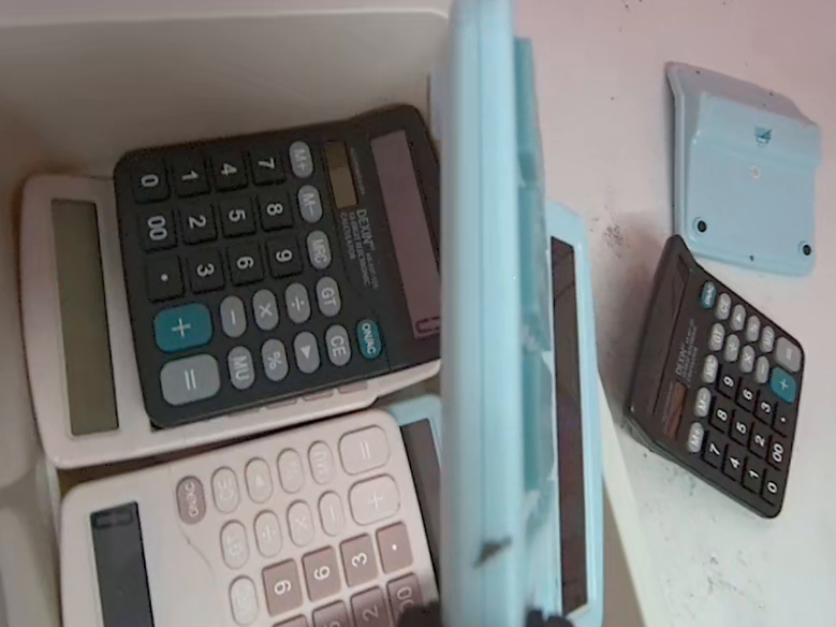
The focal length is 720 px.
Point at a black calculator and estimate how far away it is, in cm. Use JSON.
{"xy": [278, 235], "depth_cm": 33.0}
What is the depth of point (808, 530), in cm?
47.0
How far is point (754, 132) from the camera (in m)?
0.519
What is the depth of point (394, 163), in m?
0.353
